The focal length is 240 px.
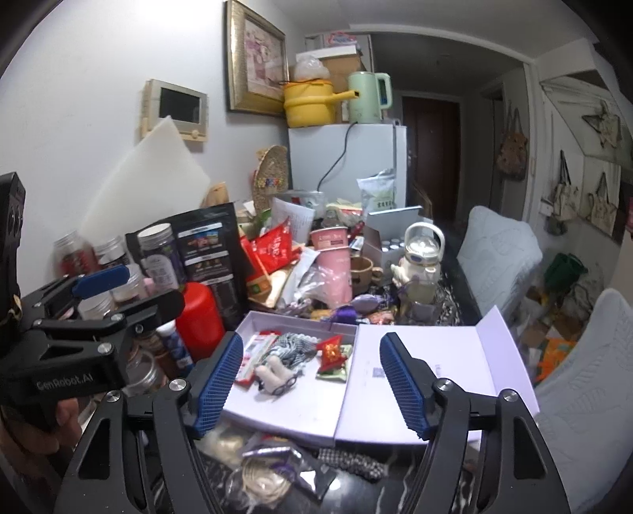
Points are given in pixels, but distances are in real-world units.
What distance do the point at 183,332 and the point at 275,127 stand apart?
3.284 feet

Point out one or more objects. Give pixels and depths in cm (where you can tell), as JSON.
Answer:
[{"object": "yellow pot", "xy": [309, 103], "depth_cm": 82.6}, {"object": "green kettle", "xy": [368, 97], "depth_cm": 80.4}, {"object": "teapot", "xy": [421, 253], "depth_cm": 47.6}, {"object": "small white fridge", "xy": [348, 162], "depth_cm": 94.5}, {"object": "intercom panel", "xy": [176, 109], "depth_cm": 44.2}, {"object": "bench", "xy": [396, 490]}]

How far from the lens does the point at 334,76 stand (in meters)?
0.88

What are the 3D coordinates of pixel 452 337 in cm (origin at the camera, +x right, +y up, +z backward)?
(24.1, -11.6, -35.4)

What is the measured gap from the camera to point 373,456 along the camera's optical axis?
0.26 m

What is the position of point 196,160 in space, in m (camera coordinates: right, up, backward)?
(-0.327, 0.311, -0.590)

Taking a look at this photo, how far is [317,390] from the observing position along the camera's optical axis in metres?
0.37

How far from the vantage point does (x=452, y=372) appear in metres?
0.29

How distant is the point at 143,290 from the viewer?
0.965 feet

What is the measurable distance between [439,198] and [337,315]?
372.3 cm

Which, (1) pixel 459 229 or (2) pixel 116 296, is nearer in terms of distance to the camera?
(2) pixel 116 296

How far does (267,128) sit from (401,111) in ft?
10.20

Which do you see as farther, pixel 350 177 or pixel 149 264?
pixel 350 177

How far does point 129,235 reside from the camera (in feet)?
1.26

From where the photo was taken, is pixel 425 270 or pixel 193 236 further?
pixel 425 270

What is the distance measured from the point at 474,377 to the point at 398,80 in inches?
137.65

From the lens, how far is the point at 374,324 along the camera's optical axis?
42.1cm

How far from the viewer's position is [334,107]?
2.914ft
